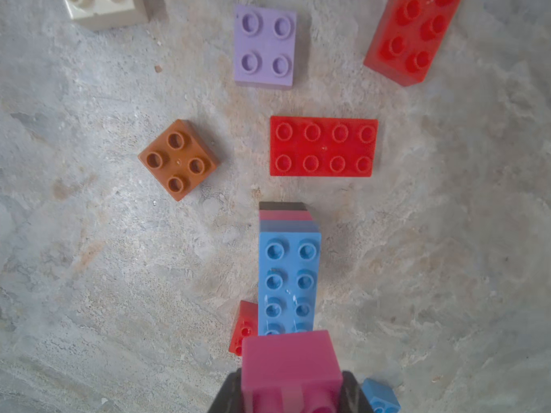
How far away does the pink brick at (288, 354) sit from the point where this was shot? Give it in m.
0.087 m
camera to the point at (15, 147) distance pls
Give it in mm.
174 mm
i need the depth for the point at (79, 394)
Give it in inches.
8.8 in
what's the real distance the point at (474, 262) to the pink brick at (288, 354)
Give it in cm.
20.5 cm
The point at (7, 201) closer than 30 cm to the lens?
yes
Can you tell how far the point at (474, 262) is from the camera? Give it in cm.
21.4 cm
